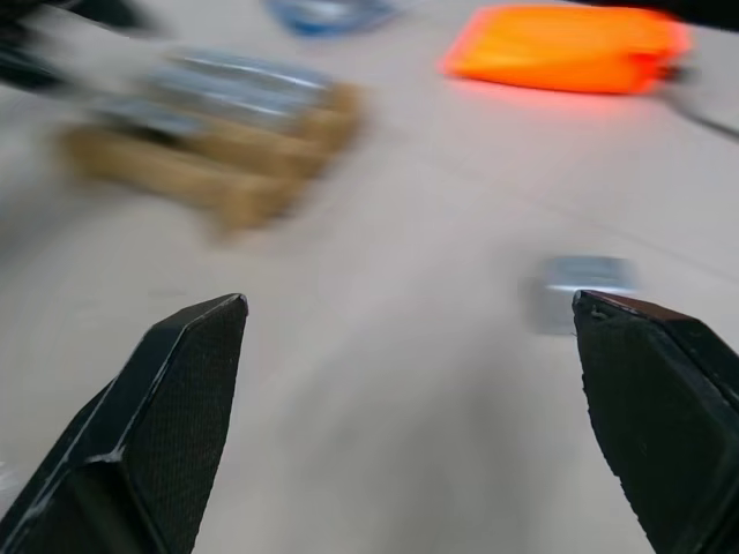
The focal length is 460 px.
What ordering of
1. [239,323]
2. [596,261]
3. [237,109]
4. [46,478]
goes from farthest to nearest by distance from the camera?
[237,109], [596,261], [239,323], [46,478]

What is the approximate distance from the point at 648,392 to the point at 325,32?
1.669 feet

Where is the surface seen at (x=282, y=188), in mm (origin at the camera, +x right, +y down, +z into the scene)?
(-55, -60, 309)

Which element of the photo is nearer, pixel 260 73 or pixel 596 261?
pixel 596 261

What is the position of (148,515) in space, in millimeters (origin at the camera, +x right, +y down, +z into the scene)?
(-28, 32, 59)

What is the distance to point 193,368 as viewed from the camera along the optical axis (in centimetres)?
7.2

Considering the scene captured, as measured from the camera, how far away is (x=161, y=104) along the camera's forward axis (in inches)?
13.52

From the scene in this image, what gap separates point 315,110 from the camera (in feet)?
1.106

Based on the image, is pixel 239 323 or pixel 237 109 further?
pixel 237 109

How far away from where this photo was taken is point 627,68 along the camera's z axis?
387mm

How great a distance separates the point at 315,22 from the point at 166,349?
52.2 centimetres

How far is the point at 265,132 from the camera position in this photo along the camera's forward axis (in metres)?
0.316

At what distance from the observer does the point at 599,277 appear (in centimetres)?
22.1

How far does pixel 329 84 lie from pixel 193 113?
10.4cm

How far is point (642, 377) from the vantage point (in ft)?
0.240

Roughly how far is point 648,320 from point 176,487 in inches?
3.07

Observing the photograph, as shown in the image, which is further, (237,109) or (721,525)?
(237,109)

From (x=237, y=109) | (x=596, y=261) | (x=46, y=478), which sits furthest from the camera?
(x=237, y=109)

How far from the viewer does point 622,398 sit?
3.11 inches

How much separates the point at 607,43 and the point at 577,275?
279 millimetres

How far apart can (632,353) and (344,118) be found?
313 millimetres

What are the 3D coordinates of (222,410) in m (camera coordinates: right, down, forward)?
(-0.026, 0.025, 0.085)

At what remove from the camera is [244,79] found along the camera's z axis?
13.97 inches
